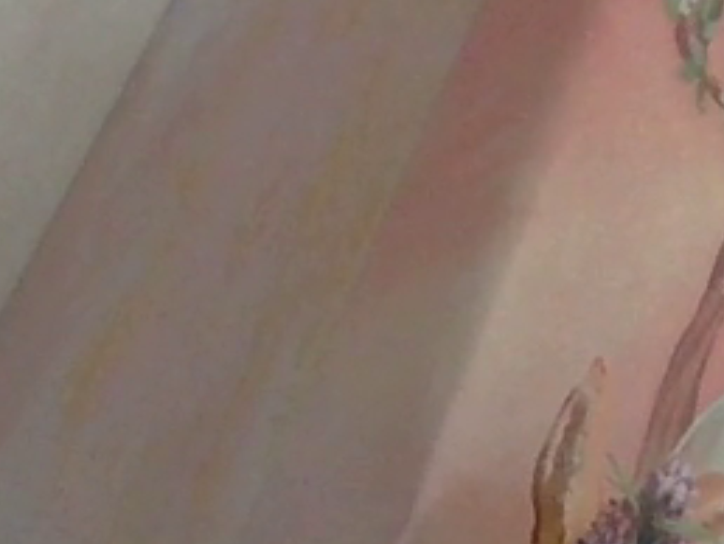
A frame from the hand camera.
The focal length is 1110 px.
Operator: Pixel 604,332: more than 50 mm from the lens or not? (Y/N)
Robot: Y
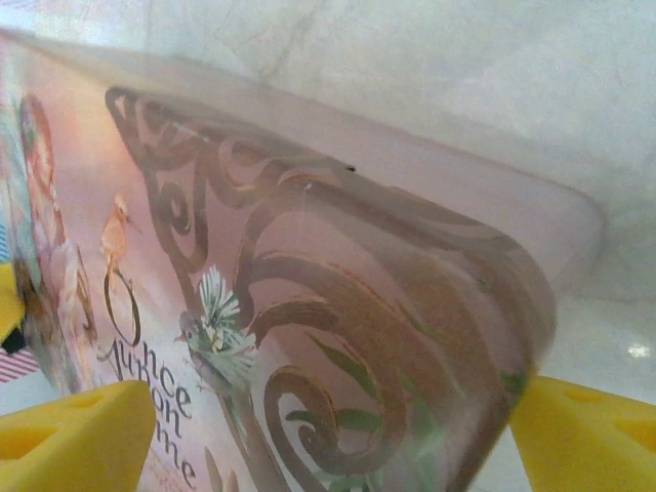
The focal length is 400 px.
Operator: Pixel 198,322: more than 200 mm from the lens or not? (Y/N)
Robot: N
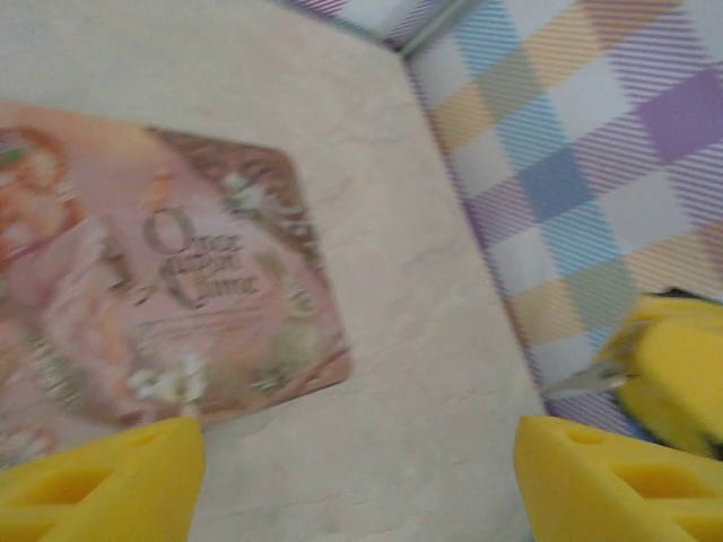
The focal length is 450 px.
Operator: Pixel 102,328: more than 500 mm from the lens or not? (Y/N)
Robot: N
